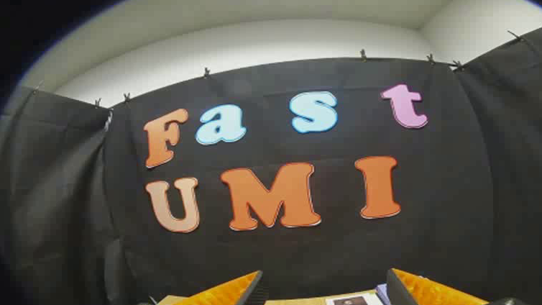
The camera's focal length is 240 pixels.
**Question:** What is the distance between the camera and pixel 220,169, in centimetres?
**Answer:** 91.3 centimetres

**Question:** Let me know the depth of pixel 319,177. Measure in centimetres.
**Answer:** 85.0 centimetres

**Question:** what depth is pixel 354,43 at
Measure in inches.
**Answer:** 47.3 inches

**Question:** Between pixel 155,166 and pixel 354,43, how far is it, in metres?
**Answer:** 1.275 metres

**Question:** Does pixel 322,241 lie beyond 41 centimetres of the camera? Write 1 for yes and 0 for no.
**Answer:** 1

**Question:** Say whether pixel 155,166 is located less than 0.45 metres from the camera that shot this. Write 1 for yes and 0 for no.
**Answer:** 0

